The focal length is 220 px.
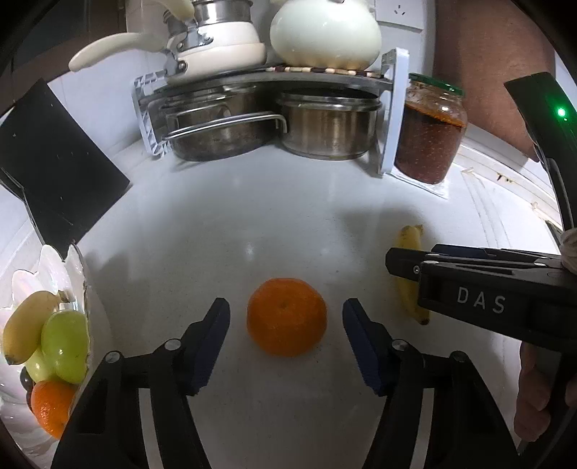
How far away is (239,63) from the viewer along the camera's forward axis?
0.23 metres

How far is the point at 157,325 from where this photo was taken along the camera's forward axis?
0.14 m

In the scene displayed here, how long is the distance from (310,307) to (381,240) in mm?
113

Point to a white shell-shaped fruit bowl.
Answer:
(21, 288)

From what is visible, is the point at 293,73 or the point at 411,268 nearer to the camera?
the point at 411,268

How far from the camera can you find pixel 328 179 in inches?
10.39

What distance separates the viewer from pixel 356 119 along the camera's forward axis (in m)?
0.25

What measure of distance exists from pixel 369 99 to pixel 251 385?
32.9 centimetres

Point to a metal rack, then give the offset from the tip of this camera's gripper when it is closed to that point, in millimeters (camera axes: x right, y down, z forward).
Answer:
[274,77], offset (-13, -229, 72)

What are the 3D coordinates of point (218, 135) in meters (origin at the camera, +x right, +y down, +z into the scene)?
(-0.098, -0.160, 0.284)

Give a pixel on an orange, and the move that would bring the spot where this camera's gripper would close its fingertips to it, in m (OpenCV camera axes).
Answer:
[286, 317], offset (0.001, 0.001, -0.023)

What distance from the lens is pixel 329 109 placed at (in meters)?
0.23

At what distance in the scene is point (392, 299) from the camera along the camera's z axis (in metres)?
0.15

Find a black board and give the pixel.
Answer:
(50, 158)

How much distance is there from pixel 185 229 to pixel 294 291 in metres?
0.14

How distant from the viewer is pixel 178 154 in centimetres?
33.4

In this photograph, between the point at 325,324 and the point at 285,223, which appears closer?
the point at 325,324

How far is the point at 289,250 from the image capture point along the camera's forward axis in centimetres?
18.5

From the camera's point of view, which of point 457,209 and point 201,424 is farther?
point 457,209

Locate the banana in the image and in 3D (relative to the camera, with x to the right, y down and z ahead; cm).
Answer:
(410, 298), at (8.4, 3.6, 12.9)

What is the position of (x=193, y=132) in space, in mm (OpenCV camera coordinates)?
(-116, -142, 235)

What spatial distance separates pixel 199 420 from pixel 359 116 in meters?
0.35
